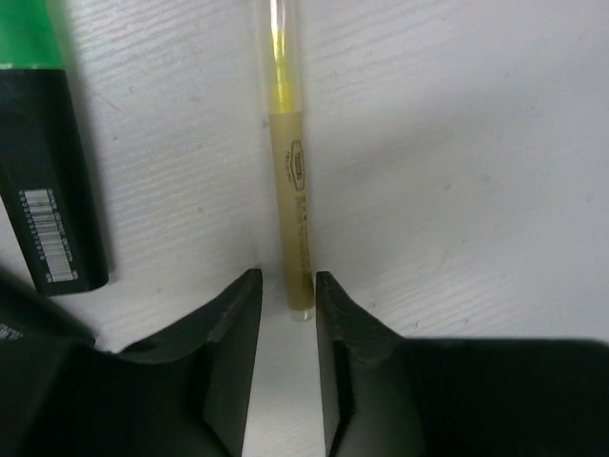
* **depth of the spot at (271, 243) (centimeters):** 14.6
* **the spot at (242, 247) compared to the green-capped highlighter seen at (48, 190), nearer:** green-capped highlighter seen at (48, 190)
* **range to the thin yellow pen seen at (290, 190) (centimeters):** 13.6
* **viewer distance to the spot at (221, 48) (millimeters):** 122
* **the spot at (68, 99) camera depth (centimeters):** 11.1
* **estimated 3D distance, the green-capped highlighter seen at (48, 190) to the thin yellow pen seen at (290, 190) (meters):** 0.078
